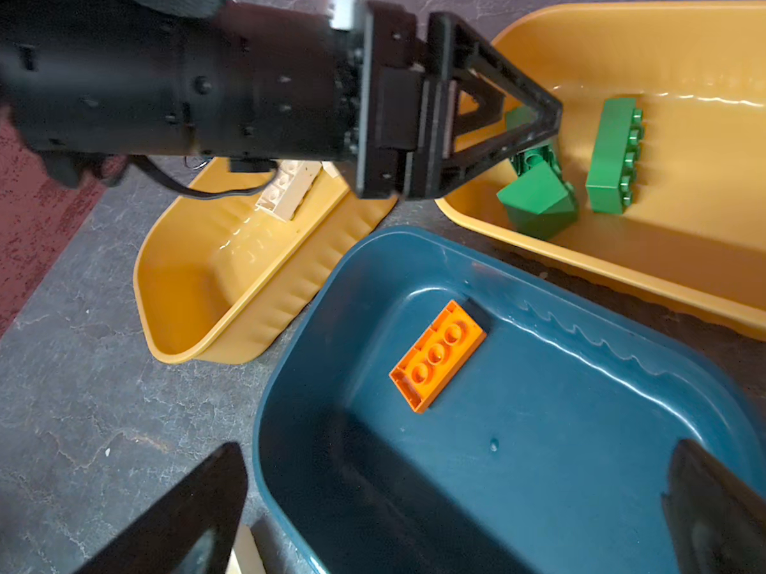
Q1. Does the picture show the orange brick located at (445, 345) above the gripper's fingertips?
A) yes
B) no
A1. A

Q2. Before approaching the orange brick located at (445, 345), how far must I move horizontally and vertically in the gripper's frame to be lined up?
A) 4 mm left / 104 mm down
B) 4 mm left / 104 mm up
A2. A

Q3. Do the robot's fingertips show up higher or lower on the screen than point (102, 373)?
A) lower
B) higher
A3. A

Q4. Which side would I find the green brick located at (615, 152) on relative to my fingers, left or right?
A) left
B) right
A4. B

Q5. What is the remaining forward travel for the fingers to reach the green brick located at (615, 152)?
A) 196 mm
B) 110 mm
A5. A

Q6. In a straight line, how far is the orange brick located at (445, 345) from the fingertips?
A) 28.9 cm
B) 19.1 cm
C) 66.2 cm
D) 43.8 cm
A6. B

